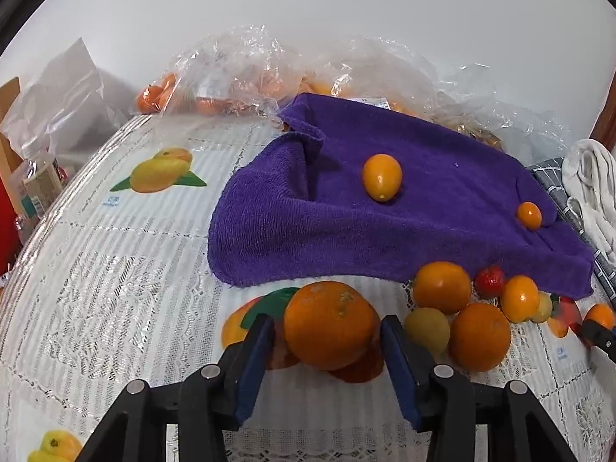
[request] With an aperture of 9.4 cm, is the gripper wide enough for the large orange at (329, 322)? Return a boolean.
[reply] true
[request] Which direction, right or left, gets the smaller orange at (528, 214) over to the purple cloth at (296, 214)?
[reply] left
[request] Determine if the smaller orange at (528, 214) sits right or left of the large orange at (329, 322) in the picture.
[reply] right
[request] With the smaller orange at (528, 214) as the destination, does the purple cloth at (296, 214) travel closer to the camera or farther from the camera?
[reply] farther
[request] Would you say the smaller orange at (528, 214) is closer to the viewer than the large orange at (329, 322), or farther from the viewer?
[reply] farther
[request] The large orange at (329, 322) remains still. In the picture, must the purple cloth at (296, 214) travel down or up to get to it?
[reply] down
